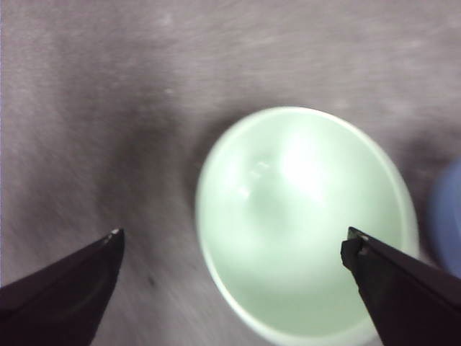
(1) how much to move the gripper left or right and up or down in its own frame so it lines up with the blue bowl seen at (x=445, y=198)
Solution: Right by 157 millimetres / down by 32 millimetres
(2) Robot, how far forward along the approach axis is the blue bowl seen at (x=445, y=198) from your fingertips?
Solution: ~109 millimetres
